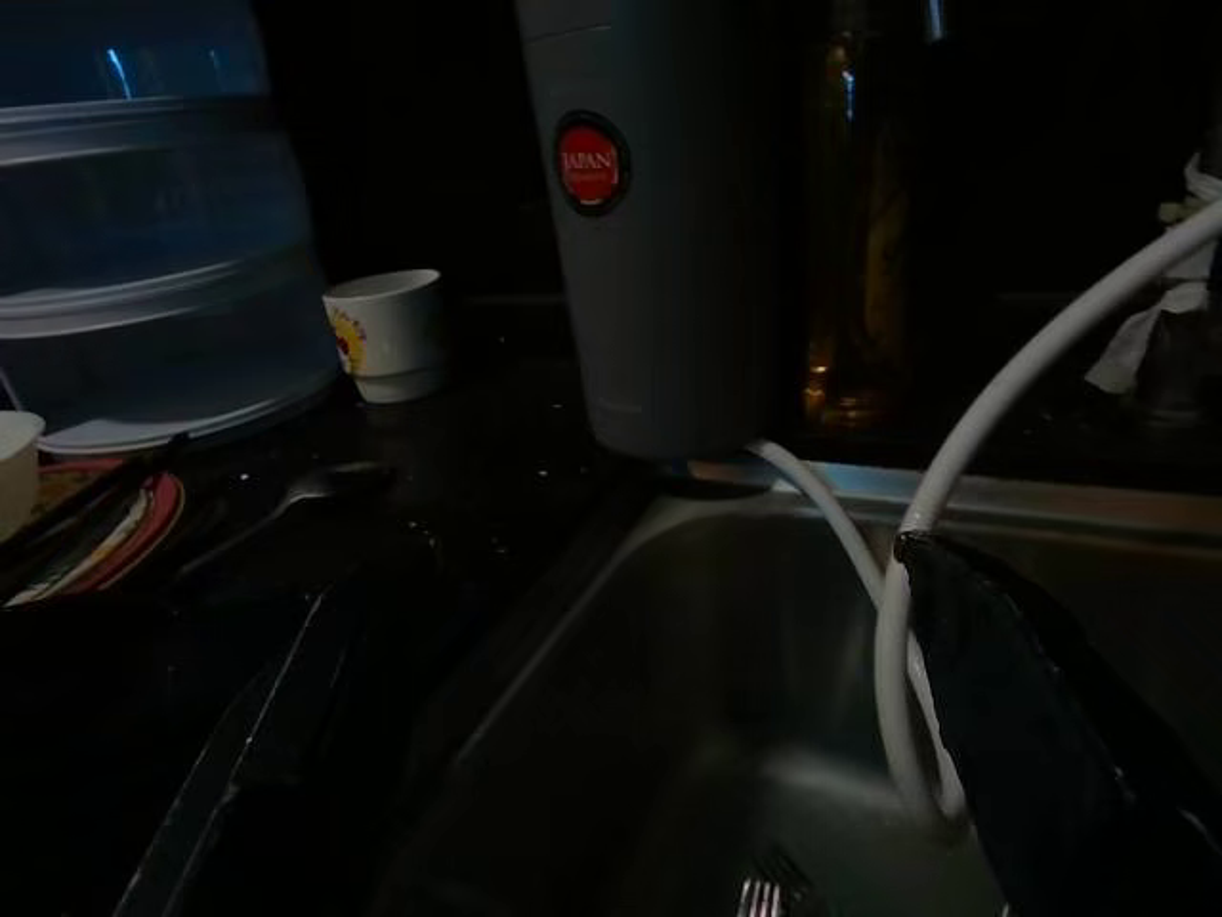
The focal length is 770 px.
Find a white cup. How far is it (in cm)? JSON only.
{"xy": [388, 319], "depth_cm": 54.1}
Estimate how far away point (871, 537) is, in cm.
41.2
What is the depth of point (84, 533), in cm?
37.9
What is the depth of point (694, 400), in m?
0.413
